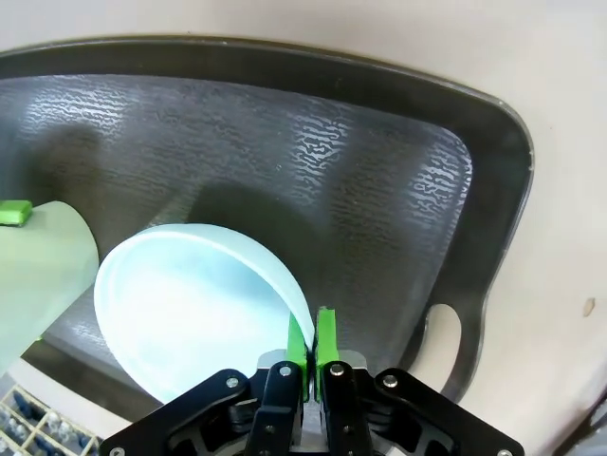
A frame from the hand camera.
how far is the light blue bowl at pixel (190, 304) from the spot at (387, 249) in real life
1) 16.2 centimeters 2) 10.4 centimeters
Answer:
2
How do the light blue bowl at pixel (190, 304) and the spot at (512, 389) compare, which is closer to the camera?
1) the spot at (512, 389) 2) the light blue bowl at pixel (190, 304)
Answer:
2
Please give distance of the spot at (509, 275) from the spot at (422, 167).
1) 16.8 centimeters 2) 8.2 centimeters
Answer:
2
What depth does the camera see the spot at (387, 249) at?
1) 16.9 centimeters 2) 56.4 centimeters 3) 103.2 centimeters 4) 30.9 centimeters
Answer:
1
